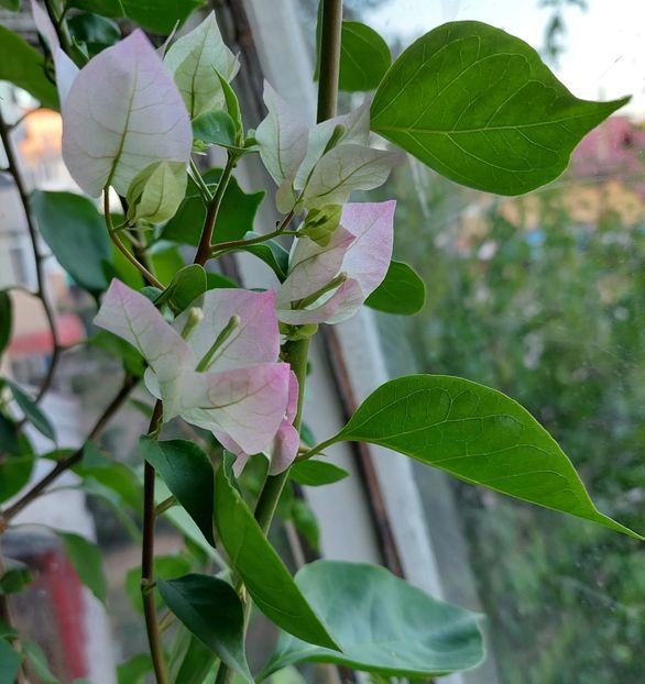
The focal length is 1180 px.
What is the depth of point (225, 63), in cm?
32.1
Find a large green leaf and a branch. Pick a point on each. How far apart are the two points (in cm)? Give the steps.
Large green leaf: at (473, 441), depth ≈ 31.5 cm
Branch: at (214, 211), depth ≈ 31.2 cm
Gap across the image ≈ 9.2 cm
Depth gap = 31.5 − 31.2 = 0.3 cm
Straight-line distance = √(gap across the image² + depth gap²) = √(9.2² + 0.3²) = 9.2 cm
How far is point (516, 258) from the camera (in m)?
0.468
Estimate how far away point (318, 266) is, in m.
0.306
